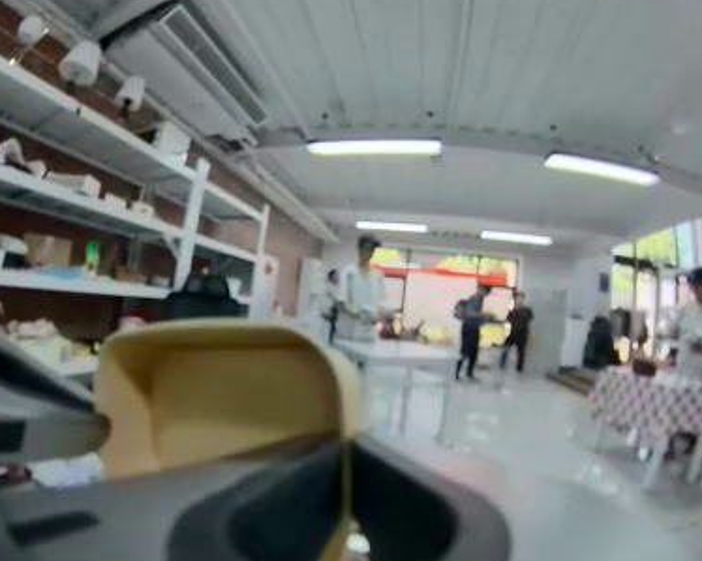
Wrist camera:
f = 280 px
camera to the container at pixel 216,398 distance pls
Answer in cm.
14.9 centimeters
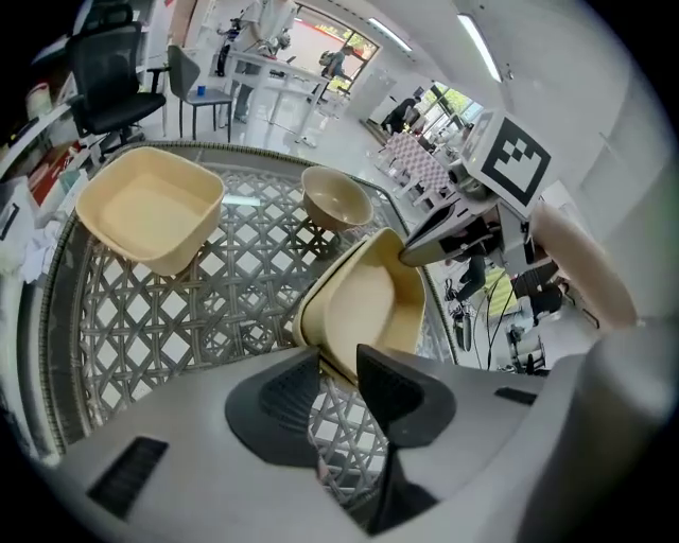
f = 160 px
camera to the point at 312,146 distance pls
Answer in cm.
163.2 centimeters
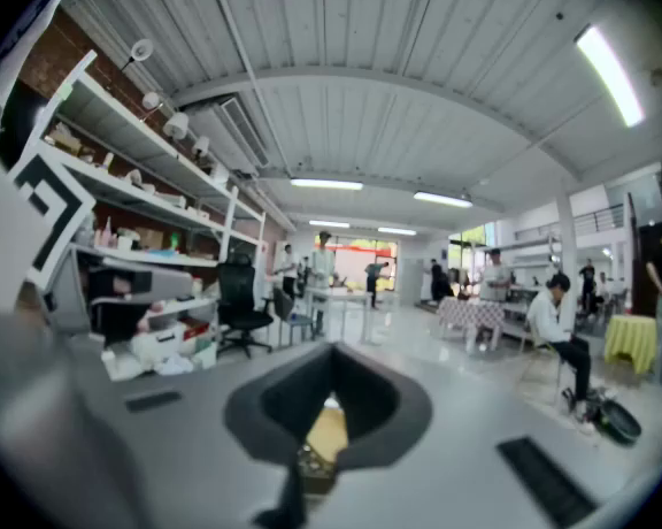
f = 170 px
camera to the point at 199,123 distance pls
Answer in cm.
137.4 centimeters
